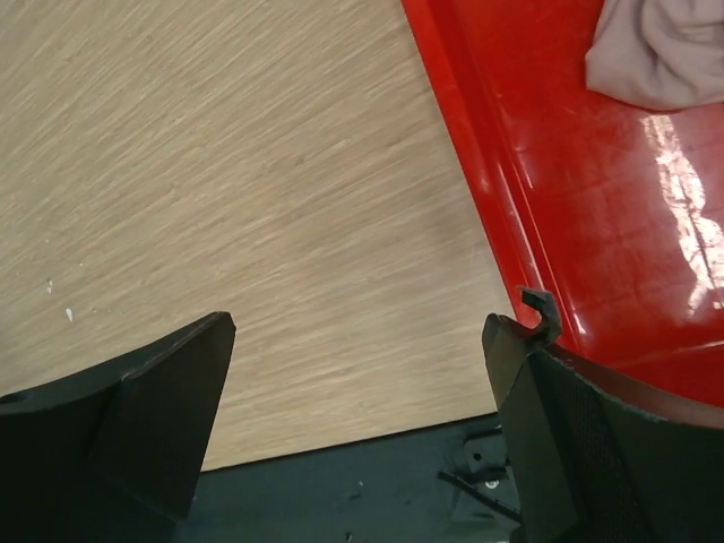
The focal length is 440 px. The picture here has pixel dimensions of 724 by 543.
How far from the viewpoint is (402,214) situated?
1.118 feet

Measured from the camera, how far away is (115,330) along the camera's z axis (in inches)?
19.47

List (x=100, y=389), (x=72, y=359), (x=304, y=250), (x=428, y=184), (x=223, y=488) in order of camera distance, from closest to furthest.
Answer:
(x=100, y=389), (x=428, y=184), (x=304, y=250), (x=223, y=488), (x=72, y=359)

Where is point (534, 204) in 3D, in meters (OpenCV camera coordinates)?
(0.115, -0.045, 0.297)

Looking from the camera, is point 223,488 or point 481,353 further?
point 223,488

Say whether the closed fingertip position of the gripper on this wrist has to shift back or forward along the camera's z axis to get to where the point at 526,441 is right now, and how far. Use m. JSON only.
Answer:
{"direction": "back", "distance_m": 0.037}

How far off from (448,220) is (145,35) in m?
0.326

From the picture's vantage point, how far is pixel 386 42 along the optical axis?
1.051 ft

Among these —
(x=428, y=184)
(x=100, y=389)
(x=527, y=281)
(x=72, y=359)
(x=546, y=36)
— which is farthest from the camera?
(x=72, y=359)

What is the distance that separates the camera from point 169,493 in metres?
0.105

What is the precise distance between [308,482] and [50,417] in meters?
0.404

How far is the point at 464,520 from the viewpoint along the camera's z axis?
36.7 cm

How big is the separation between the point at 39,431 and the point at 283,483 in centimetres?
42.2

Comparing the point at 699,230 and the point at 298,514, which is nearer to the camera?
the point at 699,230

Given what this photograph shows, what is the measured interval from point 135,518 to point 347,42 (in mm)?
331

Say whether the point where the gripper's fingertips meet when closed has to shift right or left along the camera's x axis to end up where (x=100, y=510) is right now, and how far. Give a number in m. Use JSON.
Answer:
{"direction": "left", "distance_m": 0.044}

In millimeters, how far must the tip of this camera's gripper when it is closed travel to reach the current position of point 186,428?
60

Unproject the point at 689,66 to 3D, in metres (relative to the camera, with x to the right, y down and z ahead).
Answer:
(0.179, -0.113, 0.241)

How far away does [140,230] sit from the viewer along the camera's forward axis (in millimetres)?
449

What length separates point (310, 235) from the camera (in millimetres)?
375

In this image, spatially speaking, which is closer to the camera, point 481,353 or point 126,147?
point 481,353

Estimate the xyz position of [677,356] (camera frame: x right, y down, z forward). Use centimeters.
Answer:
(20.2, 5.5, 28.3)

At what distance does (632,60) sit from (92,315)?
558 millimetres

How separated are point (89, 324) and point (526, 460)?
0.535 metres

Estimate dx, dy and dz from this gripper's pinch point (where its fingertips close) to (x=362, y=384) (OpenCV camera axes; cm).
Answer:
(0.2, 8.0, 23.5)

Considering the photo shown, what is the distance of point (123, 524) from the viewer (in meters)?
0.087

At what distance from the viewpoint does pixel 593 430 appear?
3.18 inches
